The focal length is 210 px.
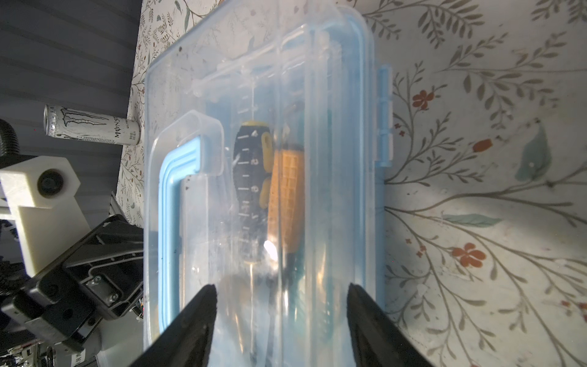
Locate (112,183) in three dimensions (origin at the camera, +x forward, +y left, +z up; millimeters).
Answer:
(606, 504, -12)

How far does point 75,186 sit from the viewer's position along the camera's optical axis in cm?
17.8

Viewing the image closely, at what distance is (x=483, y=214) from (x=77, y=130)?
1.972 feet

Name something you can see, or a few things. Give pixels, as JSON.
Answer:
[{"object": "orange grip", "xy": [286, 196]}]

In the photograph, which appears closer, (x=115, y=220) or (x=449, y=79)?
(x=449, y=79)

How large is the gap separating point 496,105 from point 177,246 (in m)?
0.21

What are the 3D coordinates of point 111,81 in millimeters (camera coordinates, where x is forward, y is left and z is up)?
(525, 438, 233)

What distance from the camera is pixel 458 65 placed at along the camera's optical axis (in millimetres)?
141

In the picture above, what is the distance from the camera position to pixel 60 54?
1.466 ft

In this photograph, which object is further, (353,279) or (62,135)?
(62,135)

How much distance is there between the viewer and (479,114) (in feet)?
0.44

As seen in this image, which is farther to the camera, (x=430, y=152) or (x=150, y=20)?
(x=150, y=20)

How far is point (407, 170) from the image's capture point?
0.519ft

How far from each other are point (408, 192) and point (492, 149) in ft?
0.18

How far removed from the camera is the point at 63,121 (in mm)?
381

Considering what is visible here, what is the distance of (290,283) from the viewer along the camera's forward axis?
10.4cm

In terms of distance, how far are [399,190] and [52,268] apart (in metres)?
0.27

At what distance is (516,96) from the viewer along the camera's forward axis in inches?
4.89
